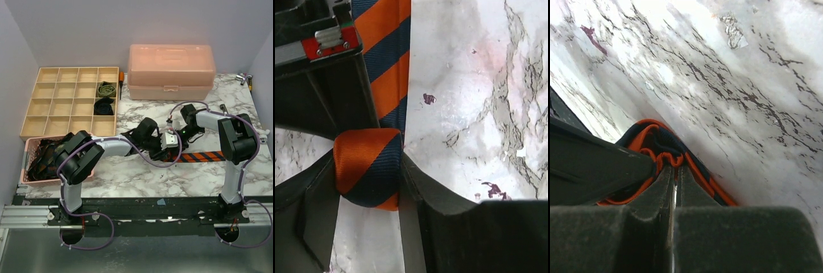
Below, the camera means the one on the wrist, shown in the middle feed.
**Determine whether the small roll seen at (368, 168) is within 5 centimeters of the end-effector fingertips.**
Yes.

